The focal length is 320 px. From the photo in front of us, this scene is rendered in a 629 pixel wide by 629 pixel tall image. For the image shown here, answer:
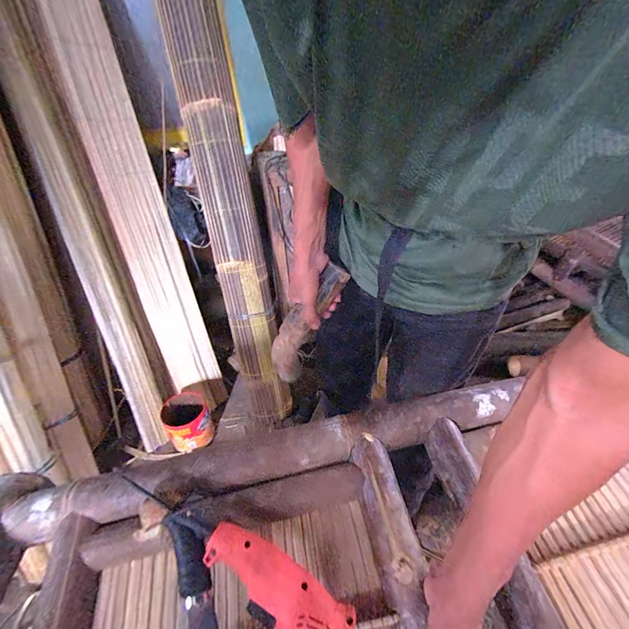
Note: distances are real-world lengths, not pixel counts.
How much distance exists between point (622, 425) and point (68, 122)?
139.4 cm

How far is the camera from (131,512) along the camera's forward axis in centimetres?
41.5

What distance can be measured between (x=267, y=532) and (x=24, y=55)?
1.357 meters

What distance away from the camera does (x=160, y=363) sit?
3.812 ft

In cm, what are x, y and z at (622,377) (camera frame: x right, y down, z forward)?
(21.4, 4.4, 22.5)

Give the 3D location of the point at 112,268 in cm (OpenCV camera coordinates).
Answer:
(-68.2, -15.4, 105.2)

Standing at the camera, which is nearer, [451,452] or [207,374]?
[451,452]

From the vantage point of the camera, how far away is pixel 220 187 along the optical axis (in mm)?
906

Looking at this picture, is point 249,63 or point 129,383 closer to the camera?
point 129,383

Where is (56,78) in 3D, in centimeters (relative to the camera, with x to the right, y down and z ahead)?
(-78.4, -71.7, 95.5)

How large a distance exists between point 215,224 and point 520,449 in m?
0.903

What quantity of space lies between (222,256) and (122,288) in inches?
15.85

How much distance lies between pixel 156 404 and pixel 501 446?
3.717ft

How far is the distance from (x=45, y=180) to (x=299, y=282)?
0.956m

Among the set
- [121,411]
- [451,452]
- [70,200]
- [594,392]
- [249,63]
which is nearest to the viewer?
[594,392]

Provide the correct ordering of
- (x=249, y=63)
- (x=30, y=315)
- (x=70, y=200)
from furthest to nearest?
(x=249, y=63) → (x=70, y=200) → (x=30, y=315)

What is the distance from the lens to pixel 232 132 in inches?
34.89

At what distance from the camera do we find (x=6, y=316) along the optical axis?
80.5 centimetres

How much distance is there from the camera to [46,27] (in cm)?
91.4

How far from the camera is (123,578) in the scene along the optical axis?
1.283ft

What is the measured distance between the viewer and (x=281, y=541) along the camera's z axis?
0.415 m

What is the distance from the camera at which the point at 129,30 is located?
1162 millimetres

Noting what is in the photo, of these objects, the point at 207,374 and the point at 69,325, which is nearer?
the point at 69,325
